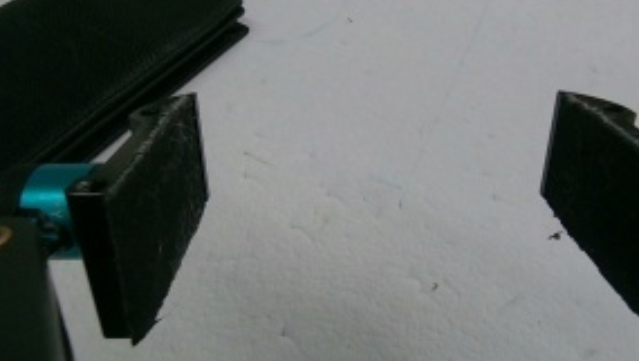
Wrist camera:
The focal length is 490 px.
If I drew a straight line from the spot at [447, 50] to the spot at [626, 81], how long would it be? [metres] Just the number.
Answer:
0.087
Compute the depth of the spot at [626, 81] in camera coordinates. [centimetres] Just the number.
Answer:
22.7
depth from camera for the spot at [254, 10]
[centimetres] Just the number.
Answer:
25.5
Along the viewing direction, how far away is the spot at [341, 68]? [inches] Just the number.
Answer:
9.0
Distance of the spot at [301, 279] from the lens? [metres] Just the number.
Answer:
0.170
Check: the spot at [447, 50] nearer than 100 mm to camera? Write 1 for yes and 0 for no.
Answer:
0
